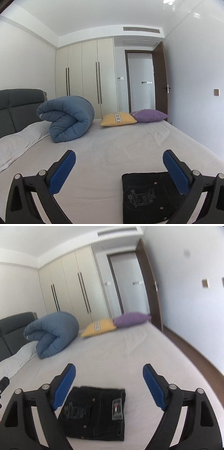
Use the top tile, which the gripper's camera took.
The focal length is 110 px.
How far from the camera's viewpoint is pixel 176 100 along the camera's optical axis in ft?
7.44

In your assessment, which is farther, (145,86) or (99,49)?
(145,86)

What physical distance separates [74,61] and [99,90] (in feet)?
3.62

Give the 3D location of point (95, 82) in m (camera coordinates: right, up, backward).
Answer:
(-0.425, 0.779, -2.681)

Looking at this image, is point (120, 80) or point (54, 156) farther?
point (120, 80)

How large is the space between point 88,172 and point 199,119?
208.3 centimetres

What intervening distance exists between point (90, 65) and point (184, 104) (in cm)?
252.1

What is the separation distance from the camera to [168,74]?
8.102 feet

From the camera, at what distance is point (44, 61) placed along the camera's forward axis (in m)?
2.13

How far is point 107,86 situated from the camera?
106.27 inches

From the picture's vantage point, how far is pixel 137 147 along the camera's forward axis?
27.77 inches

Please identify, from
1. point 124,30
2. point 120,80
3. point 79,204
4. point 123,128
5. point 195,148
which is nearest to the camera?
point 79,204

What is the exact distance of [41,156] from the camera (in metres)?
0.63

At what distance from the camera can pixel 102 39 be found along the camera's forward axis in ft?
7.99

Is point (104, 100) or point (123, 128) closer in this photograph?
point (123, 128)

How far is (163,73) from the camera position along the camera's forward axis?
252.0 cm

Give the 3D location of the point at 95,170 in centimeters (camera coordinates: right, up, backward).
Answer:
(-9.4, -31.2, -50.0)

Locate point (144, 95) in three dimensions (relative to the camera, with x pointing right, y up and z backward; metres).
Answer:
(1.158, 0.602, -3.668)

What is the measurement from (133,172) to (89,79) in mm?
2594

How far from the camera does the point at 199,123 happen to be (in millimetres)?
1508

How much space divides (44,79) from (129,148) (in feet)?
8.71

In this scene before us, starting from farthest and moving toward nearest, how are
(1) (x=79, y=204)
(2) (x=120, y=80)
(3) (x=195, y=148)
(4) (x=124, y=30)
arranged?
(2) (x=120, y=80) → (4) (x=124, y=30) → (3) (x=195, y=148) → (1) (x=79, y=204)

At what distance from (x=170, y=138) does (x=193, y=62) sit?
1810mm
